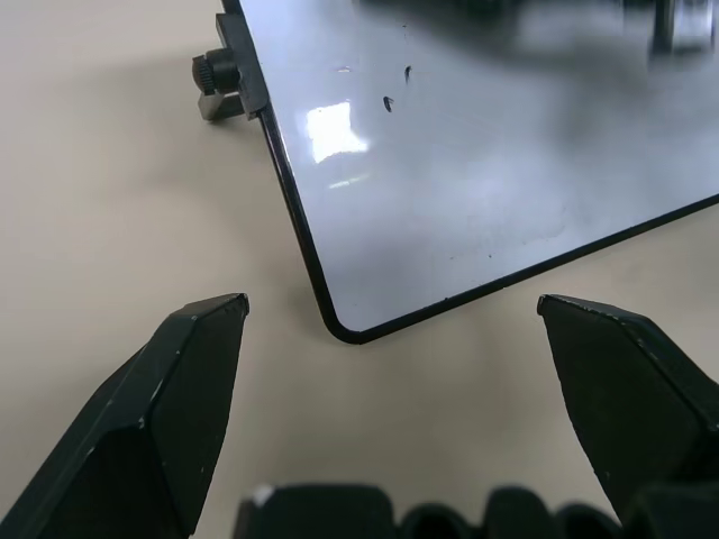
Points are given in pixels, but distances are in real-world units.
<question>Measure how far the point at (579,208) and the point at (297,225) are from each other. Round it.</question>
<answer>approximately 0.12 m</answer>
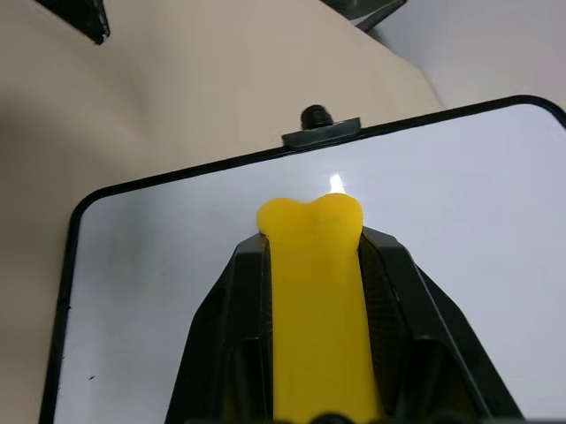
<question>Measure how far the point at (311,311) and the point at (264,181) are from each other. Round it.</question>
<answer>approximately 0.06 m</answer>
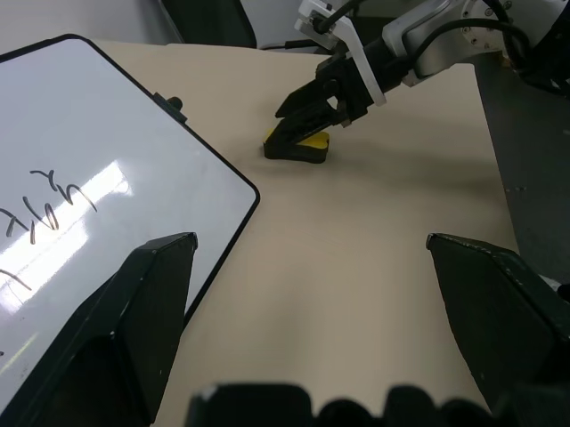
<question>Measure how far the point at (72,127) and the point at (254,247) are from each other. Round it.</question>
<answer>approximately 0.15 m</answer>
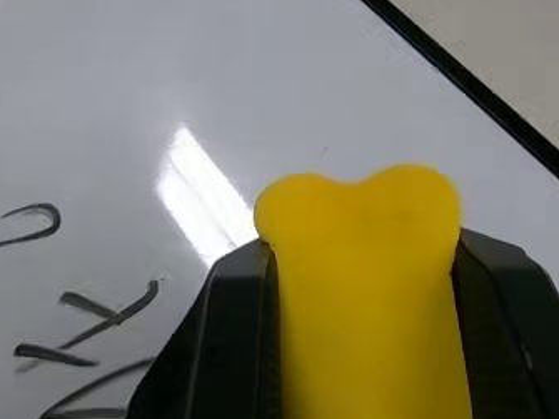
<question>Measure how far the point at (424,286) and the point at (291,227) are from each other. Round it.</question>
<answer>approximately 0.02 m</answer>
